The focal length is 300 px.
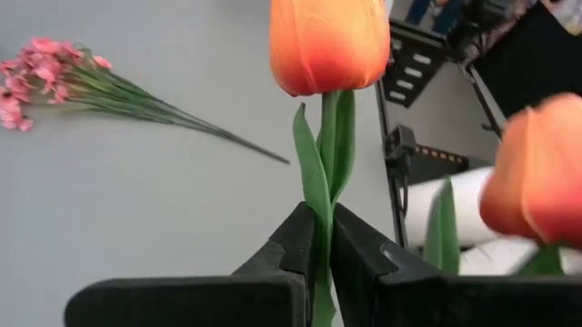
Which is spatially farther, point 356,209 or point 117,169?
point 356,209

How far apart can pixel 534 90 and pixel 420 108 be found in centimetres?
79.3

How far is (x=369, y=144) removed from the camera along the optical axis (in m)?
0.489

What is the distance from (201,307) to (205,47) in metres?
0.553

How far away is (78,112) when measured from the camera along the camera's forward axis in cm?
37.3

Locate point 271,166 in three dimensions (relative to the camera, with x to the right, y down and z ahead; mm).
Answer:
(-31, 0, 408)

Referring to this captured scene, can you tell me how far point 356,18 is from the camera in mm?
83

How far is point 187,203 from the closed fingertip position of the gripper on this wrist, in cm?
27.3

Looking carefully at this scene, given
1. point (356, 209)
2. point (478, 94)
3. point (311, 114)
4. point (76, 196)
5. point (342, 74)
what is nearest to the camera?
point (342, 74)

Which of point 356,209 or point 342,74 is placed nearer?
point 342,74

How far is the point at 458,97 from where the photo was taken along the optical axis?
7.910 ft

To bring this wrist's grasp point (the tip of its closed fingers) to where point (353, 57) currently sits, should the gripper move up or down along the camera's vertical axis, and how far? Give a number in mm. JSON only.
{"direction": "up", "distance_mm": 50}

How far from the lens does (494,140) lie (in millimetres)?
2195

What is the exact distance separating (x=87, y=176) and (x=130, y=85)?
0.148m

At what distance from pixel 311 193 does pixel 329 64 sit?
0.042 metres

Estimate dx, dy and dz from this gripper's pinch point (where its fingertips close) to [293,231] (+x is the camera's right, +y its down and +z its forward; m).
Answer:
(-0.010, -0.001, -0.030)

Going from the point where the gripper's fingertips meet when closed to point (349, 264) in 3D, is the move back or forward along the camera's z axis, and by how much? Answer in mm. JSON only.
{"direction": "back", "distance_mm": 36}

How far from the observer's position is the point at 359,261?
6.6cm

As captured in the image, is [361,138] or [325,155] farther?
[361,138]

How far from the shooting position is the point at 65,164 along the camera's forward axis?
331 mm

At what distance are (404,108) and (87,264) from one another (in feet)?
2.855

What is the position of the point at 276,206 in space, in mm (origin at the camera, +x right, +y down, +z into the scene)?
(-22, 51, 375)

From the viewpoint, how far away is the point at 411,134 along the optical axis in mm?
448

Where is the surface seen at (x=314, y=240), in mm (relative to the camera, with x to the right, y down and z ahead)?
(6, 21, 82)

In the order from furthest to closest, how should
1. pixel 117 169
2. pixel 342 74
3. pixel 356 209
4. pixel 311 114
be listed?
pixel 311 114, pixel 356 209, pixel 117 169, pixel 342 74

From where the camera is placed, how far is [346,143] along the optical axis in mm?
99

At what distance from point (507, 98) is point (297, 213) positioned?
9.246 ft
